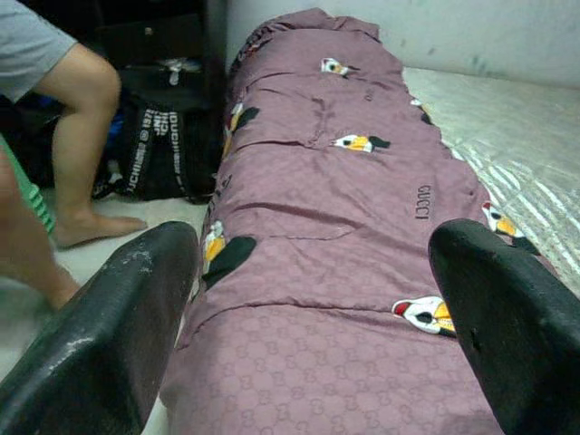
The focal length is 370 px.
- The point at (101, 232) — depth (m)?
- That's 1.022m.
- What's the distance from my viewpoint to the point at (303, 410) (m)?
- Depth: 0.355m.
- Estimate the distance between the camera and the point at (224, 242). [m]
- 0.589m from the camera.
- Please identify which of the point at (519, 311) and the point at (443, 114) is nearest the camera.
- It looks like the point at (519, 311) is nearer.
